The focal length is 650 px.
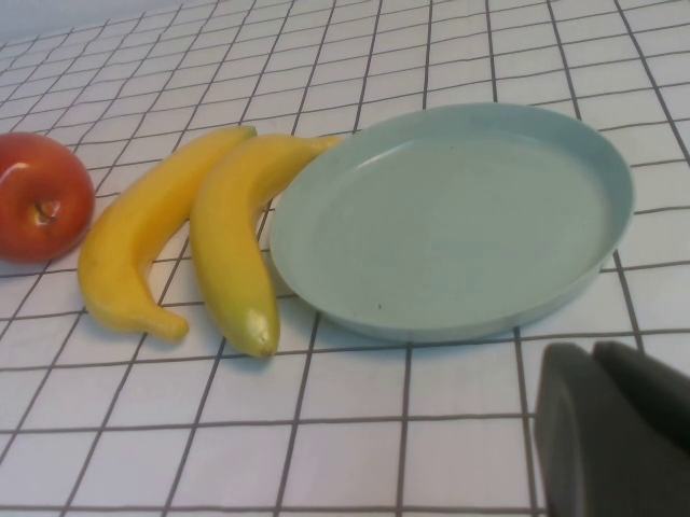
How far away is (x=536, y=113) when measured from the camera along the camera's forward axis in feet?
1.188

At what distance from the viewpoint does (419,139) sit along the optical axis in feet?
1.286

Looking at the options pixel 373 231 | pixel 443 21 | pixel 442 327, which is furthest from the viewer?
pixel 443 21

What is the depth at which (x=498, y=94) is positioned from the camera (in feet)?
1.421

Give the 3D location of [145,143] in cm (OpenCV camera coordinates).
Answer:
(-15.6, -10.1, 51.7)

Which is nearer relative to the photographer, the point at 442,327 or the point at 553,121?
the point at 442,327

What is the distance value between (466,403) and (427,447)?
24mm

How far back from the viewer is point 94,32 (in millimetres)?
753

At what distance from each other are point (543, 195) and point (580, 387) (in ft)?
0.818

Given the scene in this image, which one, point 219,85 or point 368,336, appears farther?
point 219,85

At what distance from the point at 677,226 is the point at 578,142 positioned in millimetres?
67

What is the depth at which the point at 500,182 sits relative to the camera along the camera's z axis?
34.8 centimetres

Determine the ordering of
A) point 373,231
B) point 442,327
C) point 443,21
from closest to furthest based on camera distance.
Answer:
point 442,327 < point 373,231 < point 443,21

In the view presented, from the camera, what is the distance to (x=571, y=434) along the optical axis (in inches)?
3.77

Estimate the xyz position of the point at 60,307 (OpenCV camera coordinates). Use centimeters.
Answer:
(-16.8, 2.1, 39.3)

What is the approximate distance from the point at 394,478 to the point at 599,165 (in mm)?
188

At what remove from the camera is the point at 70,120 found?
0.588 meters

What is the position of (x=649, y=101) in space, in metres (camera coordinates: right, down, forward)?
(0.178, -0.099, 0.384)

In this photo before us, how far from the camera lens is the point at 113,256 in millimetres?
360

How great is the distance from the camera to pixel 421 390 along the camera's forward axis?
269 millimetres

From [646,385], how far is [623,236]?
198mm

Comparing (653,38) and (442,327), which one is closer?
(442,327)

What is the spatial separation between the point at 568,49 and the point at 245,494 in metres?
0.365
